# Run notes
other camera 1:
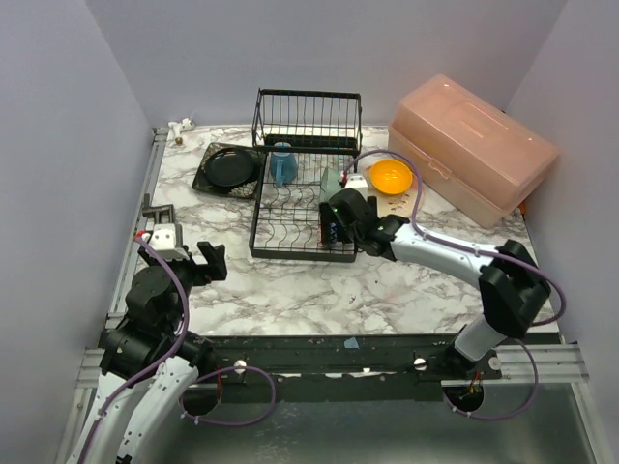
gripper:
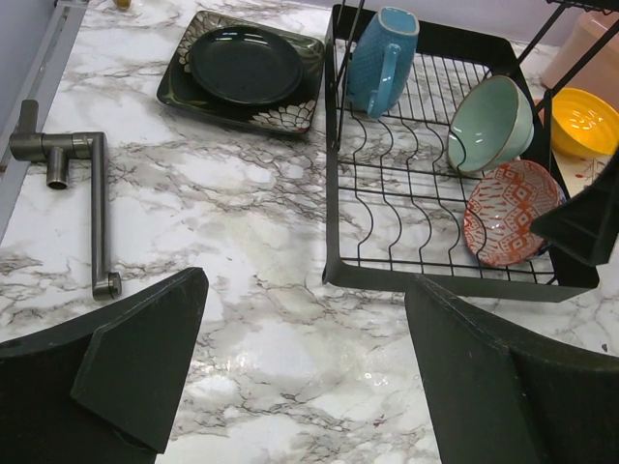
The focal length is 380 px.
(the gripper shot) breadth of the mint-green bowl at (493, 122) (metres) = 0.116
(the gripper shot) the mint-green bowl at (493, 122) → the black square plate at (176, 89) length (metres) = 0.401
